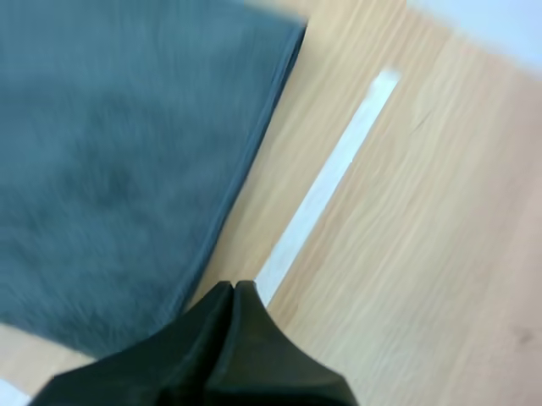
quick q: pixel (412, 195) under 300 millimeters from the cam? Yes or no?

yes

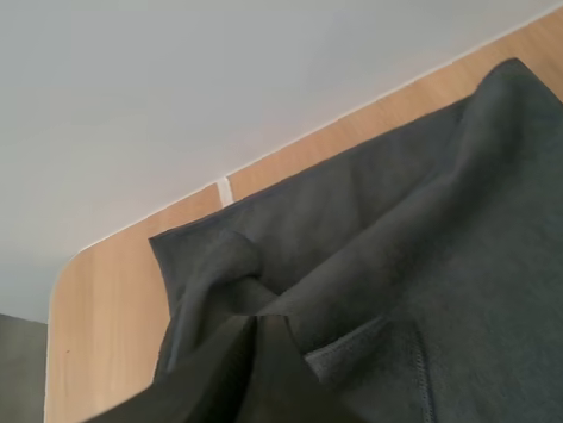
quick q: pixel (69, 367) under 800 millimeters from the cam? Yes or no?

yes

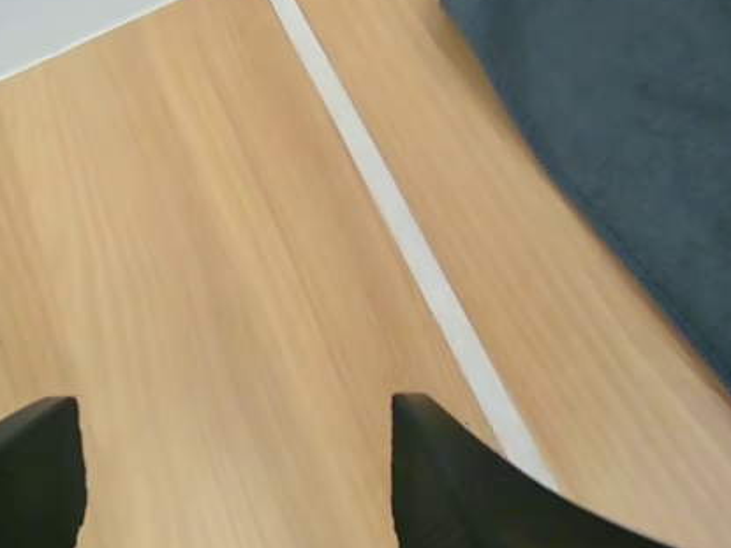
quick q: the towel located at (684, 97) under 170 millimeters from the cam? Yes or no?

no

